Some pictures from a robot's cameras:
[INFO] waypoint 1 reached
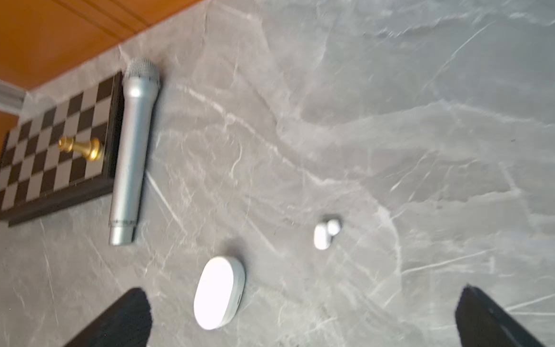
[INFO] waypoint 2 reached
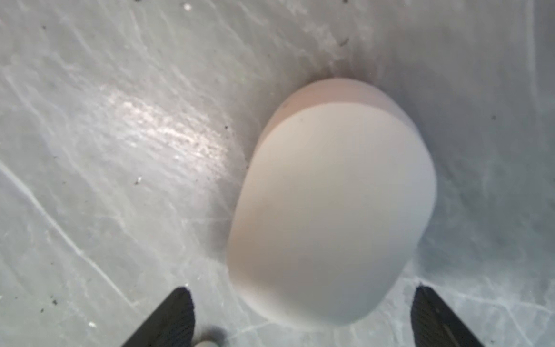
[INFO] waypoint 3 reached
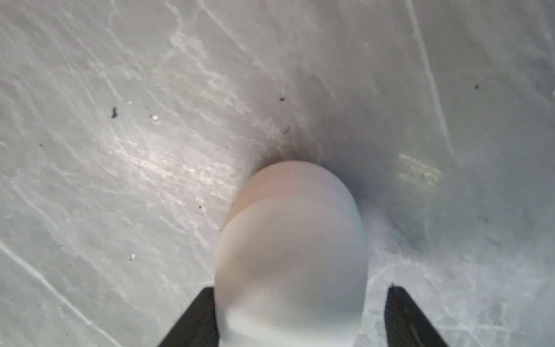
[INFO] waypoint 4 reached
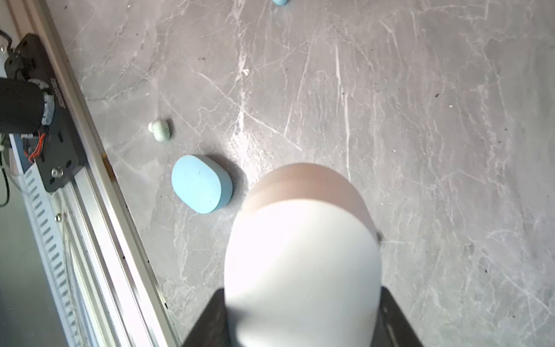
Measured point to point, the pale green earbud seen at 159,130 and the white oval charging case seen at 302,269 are 29.2 centimeters apart.
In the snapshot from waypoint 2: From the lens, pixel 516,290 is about 10.4 centimeters away.
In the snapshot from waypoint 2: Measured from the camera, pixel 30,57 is 9.0 centimeters away.
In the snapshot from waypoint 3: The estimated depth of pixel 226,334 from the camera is 9.1 centimeters.
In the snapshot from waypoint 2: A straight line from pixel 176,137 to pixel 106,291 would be 6.9 centimeters long.
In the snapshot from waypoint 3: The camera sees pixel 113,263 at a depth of 12.8 centimeters.
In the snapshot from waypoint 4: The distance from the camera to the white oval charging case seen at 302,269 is 8.1 centimeters.
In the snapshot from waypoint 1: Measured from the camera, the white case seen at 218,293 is 32.7 centimeters away.
